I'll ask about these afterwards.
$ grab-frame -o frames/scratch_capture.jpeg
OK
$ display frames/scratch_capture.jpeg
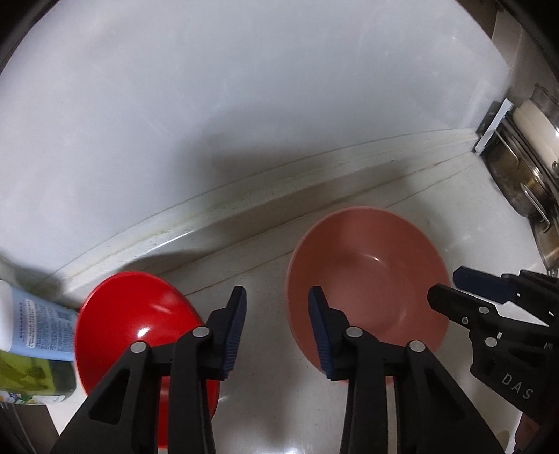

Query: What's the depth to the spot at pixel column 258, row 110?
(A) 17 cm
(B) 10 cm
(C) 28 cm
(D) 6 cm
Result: (B)
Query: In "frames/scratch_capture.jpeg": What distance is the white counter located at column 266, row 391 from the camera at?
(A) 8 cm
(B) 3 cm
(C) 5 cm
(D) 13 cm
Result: (D)
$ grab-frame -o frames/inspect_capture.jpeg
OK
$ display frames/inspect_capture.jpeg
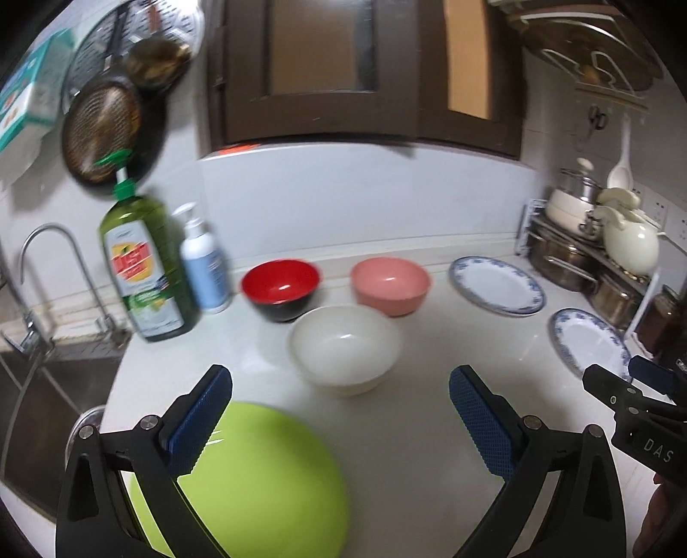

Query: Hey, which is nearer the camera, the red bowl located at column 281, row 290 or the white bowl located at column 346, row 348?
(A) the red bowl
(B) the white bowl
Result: (B)
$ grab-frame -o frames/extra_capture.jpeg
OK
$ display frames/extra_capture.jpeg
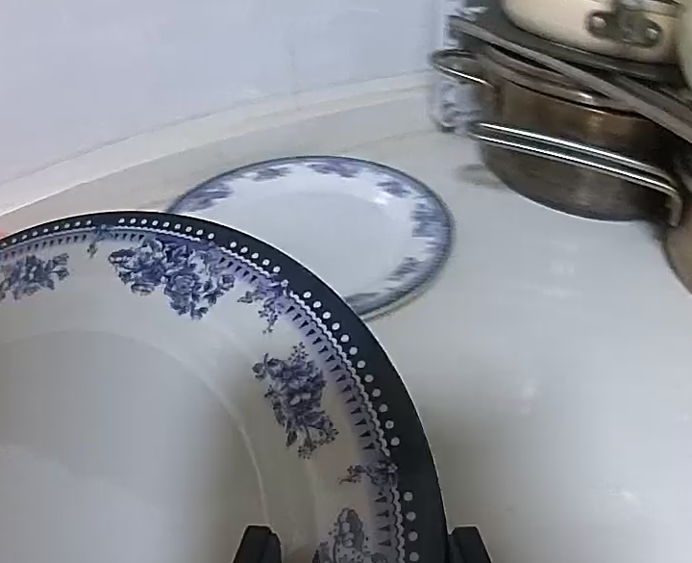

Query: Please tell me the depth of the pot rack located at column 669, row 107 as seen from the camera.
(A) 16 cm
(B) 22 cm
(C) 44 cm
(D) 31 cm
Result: (D)
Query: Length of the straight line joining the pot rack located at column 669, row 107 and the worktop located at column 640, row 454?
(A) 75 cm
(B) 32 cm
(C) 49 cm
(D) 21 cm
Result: (D)
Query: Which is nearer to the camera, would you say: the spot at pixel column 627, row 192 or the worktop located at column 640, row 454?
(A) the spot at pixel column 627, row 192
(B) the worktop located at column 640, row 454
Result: (B)
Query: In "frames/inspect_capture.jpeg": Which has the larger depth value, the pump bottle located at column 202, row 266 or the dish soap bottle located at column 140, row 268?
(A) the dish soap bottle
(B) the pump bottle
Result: (B)
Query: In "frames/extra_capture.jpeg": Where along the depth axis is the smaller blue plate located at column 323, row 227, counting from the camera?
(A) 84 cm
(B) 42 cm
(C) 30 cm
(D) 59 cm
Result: (B)
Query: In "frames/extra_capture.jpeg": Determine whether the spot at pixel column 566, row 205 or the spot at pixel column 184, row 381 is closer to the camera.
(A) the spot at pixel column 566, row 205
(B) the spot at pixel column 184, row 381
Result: (B)
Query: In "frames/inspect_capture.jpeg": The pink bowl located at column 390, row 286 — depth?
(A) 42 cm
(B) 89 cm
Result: (A)
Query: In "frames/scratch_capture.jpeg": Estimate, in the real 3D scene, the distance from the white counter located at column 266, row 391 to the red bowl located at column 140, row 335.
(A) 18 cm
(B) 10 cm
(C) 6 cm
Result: (B)
